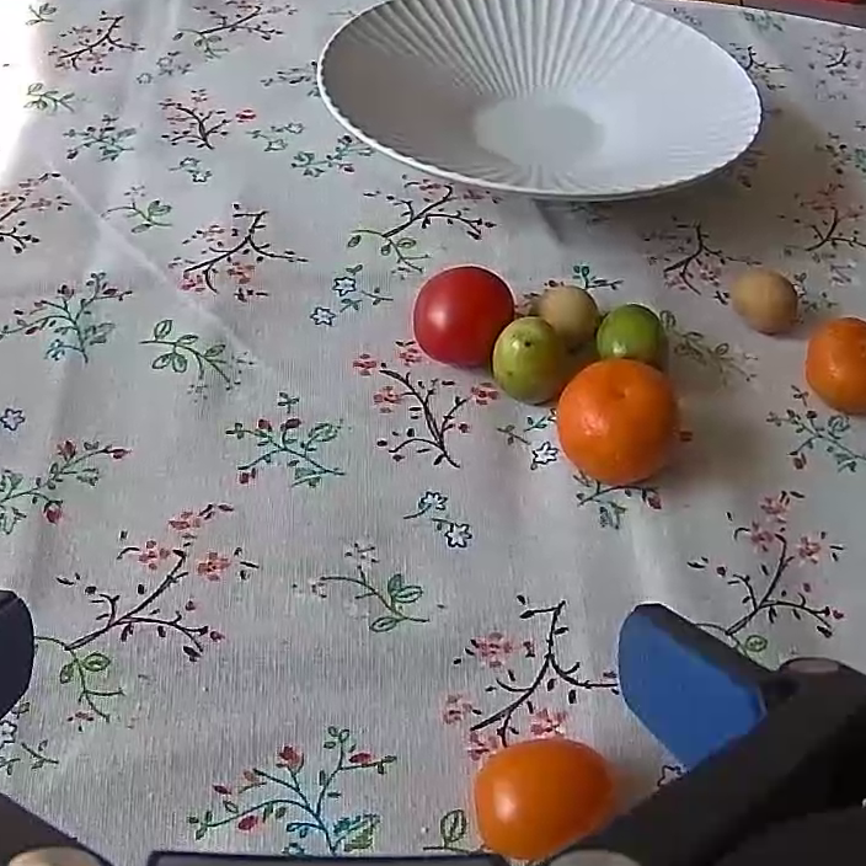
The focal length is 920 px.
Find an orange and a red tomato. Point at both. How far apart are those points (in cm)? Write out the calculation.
Orange: pixel (616, 411), depth ≈ 27.7 cm
Red tomato: pixel (466, 305), depth ≈ 32.0 cm
Offset across the image ≈ 5.5 cm
Depth offset = 32.0 - 27.7 = 4.3 cm
Distance = sqrt(offset across the image^2 + depth offset^2) = sqrt(5.5^2 + 4.3^2) = 7.0 cm
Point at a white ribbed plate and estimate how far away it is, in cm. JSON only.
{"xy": [522, 89], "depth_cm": 44.7}
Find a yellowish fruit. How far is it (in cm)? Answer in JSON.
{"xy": [760, 294], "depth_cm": 33.3}
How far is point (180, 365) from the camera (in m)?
0.337
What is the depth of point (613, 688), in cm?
24.7
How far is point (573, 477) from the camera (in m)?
0.298
